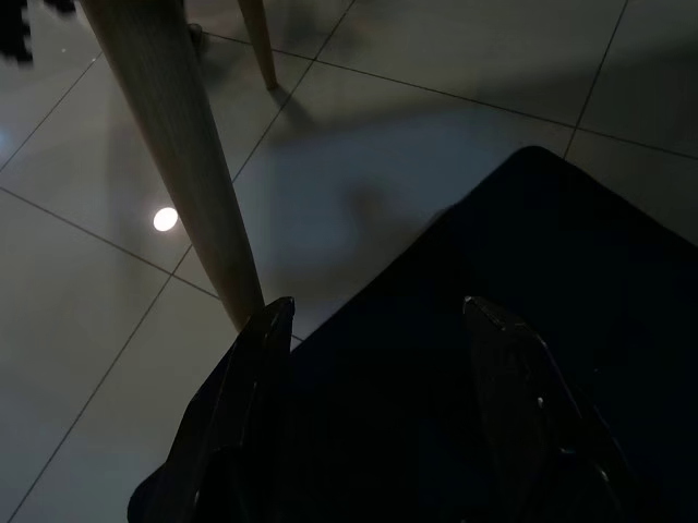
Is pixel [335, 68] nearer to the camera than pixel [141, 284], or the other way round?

pixel [141, 284]

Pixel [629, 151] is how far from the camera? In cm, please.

78.3

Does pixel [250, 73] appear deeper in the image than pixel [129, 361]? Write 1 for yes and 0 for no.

1

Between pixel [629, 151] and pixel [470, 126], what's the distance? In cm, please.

28.8

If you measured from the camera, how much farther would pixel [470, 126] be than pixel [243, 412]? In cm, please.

76.2

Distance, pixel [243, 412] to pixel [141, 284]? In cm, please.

78.8

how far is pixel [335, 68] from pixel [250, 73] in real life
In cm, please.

18.3

